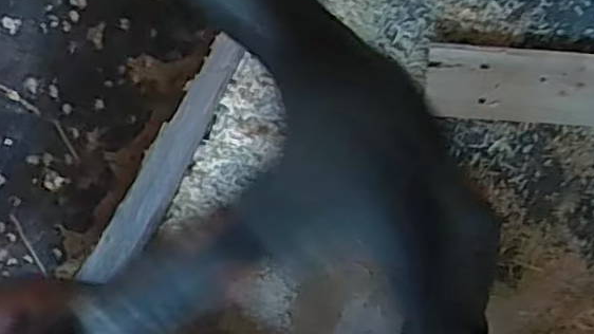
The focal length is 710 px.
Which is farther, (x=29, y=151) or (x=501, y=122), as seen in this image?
(x=501, y=122)

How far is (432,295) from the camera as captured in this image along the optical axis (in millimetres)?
1005

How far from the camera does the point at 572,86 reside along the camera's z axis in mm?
1053

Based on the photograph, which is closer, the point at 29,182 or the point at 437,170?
the point at 29,182

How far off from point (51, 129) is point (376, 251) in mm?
803

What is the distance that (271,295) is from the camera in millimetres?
1030

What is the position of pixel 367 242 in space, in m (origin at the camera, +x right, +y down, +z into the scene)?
(0.104, 0.112, 1.051)

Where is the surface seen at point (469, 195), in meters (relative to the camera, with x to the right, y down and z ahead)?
(0.257, 0.042, 1.052)

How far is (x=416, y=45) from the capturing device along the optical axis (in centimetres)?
104.0

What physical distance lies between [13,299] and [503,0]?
98.7cm

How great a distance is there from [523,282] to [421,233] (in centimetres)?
17.8

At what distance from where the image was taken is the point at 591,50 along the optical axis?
3.491 feet

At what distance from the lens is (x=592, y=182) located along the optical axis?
3.601 feet

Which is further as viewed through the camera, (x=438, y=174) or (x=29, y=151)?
(x=438, y=174)

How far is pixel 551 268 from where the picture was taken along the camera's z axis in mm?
1089

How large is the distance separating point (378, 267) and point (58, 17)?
32.61 inches

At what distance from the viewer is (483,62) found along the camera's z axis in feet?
3.390

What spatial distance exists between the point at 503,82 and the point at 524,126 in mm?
78

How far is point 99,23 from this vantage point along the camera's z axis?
10.90 inches

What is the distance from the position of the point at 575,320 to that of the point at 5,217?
98.8cm

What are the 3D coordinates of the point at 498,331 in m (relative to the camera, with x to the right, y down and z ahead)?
(0.302, 0.247, 1.061)
